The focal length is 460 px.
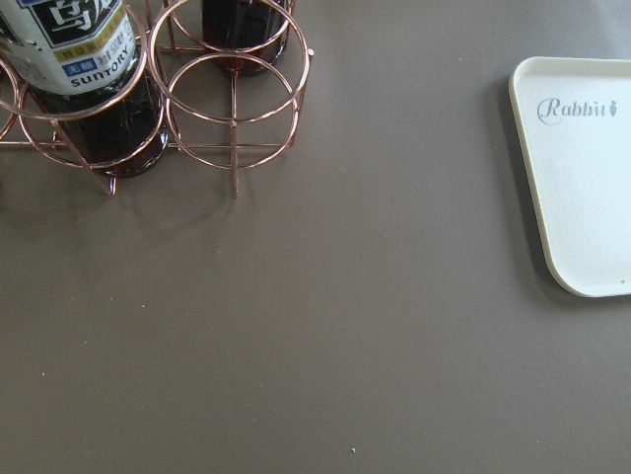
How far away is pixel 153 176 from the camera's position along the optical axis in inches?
13.68

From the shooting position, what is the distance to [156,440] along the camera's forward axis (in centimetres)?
30.1

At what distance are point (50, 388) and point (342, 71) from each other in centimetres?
32.9

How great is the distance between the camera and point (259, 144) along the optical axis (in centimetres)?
36.4

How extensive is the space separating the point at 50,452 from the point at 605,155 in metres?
0.50

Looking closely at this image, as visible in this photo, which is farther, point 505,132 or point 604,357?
point 505,132

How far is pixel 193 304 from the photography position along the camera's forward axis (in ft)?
1.08

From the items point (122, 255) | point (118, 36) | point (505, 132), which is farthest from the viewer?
point (505, 132)

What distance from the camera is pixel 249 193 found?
357 millimetres

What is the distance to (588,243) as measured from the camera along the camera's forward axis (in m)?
0.39

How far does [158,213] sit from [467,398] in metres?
0.27

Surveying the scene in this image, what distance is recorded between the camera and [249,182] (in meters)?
0.36

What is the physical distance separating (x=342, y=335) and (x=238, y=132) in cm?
17.9

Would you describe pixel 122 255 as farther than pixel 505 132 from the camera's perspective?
No

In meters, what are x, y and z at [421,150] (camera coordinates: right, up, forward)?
(0.090, 0.076, 0.392)

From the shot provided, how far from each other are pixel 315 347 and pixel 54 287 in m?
0.19

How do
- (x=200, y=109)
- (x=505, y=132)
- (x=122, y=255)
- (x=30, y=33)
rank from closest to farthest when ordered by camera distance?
(x=30, y=33)
(x=122, y=255)
(x=200, y=109)
(x=505, y=132)

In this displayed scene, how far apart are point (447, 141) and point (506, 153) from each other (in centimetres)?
5.6

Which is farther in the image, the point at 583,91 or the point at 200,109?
the point at 583,91

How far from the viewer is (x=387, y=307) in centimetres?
35.2

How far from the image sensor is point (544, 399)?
35.3cm

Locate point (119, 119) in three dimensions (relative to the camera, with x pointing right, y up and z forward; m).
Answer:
(-0.116, 0.071, 0.271)

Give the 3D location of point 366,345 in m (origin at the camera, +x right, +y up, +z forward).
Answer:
(0.037, -0.078, 0.341)
